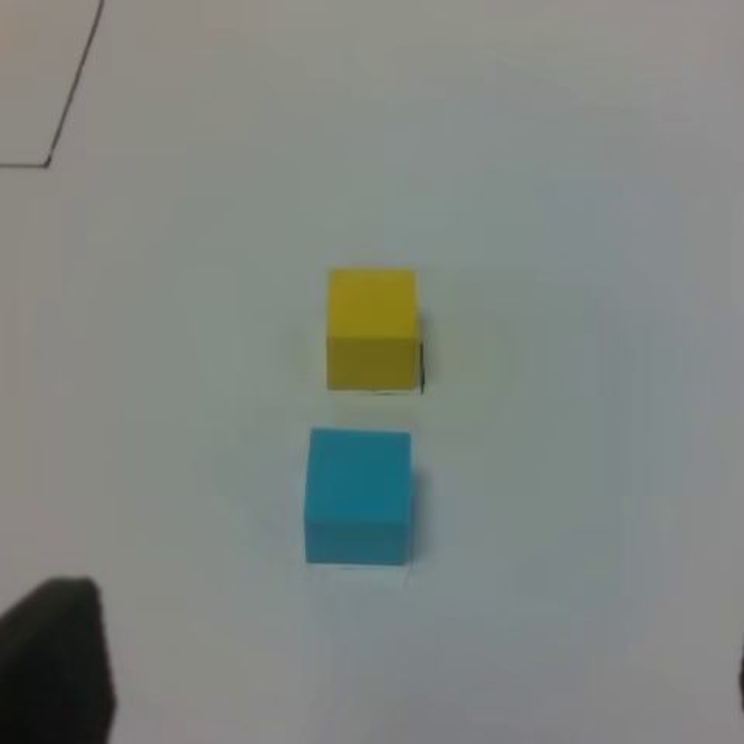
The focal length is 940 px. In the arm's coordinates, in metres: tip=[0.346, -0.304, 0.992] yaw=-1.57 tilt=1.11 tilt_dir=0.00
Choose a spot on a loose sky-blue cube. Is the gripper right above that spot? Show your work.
Loose sky-blue cube: pixel (358, 496)
Spot straight below the gripper: below the image
Offset right in the image ≈ -0.006 m
Offset up in the image ≈ 0.110 m
Image right, in the arm's axes = (cos(yaw), sin(yaw)) = (cos(-1.57), sin(-1.57)) = (0.001, -1.000)
Image up, in the arm's axes = (-sin(yaw), cos(yaw)) = (1.000, 0.001)
Move = offset right × image right + offset up × image up = -0.006 × (0.001, -1.000) + 0.110 × (1.000, 0.001) = (0.110, 0.006) m
New position = tip + move = (0.346, -0.304) + (0.110, 0.006) = (0.456, -0.298) m
Length of the move = √(0.110² + 0.006²) = 0.110 m
Lined up (within 0.02 m)? 0.110 ≥ 0.02, so no
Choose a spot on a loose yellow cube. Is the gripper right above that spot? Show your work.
Loose yellow cube: pixel (374, 329)
Spot straight below the gripper: below the image
Offset right in the image ≈ 0.000 m
Offset up in the image ≈ 0.179 m
Image right, in the arm's axes = (cos(yaw), sin(yaw)) = (cos(-1.57), sin(-1.57)) = (0.001, -1.000)
Image up, in the arm's axes = (-sin(yaw), cos(yaw)) = (1.000, 0.001)
Move = offset right × image right + offset up × image up = 0.000 × (0.001, -1.000) + 0.179 × (1.000, 0.001) = (0.179, 0.000) m
New position = tip + move = (0.346, -0.304) + (0.179, 0.000) = (0.525, -0.304) m
Length of the move = √(0.179² + 0.000²) = 0.179 m
Lined up (within 0.02 m)? 0.179 ≥ 0.02, so no
